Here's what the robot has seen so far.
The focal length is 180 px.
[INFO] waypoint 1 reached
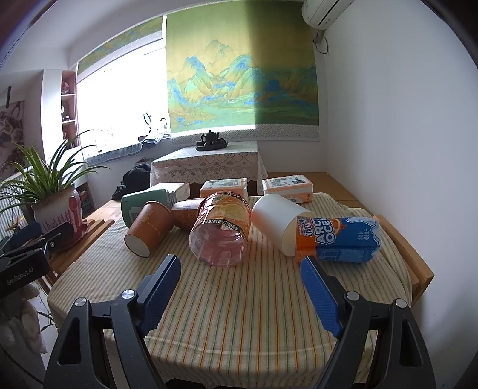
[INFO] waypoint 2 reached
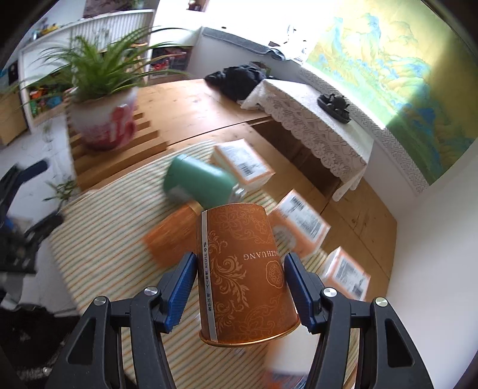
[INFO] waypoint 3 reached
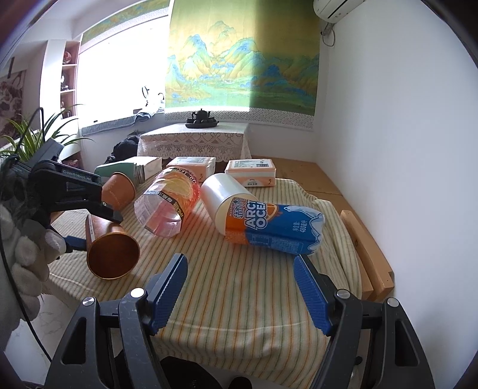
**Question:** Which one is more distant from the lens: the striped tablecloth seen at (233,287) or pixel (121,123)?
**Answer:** My answer is pixel (121,123).

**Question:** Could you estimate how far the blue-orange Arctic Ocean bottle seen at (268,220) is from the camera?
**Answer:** 23.0 cm, roughly.

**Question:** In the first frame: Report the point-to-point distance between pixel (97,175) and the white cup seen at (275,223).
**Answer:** Straight line: 267.4 cm.

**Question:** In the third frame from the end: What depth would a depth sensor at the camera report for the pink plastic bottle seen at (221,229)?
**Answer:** 23.6 cm or so.

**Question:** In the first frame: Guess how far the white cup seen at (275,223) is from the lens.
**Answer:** About 26.1 cm.

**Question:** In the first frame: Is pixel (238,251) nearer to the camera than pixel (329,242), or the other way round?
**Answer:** Should be pixel (329,242).

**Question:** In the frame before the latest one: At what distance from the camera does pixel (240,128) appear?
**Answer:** Around 104.7 cm.

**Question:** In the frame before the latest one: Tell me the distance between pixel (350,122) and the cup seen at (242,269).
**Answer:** 135.9 cm or so.

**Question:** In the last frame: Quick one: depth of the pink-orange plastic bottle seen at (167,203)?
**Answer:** Somewhere near 24.0 cm.

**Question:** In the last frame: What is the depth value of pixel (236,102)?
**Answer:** Its depth is about 154.6 cm.

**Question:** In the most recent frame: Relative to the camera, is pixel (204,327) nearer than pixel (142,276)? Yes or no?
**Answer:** Yes.

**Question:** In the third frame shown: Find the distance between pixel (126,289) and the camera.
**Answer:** 18.4 cm or so.

